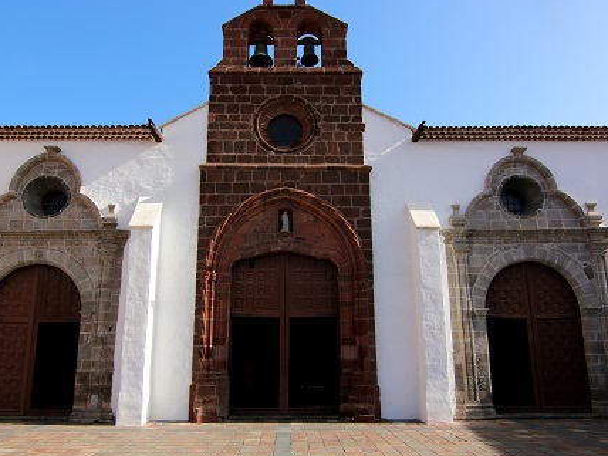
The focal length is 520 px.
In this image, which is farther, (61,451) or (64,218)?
(64,218)

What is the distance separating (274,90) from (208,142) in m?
1.78

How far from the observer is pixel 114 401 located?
354 inches

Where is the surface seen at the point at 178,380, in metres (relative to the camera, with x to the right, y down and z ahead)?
(-2.27, 2.74, 9.16)

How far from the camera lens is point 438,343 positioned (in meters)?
9.19

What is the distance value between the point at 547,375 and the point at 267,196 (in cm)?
628

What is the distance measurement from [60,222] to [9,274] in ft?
4.71

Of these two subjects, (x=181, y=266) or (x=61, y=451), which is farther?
(x=181, y=266)

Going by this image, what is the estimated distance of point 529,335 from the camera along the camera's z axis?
9981 mm

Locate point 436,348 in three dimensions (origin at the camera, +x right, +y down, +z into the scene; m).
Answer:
(2.34, 2.13, 9.16)

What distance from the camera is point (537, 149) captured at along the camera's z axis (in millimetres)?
10782

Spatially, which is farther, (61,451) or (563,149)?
(563,149)

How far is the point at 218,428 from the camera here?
8358 millimetres

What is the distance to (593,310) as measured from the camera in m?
9.91

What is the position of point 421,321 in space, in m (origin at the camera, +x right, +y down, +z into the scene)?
(2.11, 1.69, 9.36)

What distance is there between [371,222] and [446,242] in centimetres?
149

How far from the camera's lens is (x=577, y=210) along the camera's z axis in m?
10.4

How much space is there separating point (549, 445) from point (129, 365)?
657 centimetres

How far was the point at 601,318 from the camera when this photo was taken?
9.89 meters

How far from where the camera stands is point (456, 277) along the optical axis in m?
9.89

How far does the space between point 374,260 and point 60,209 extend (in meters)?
6.44
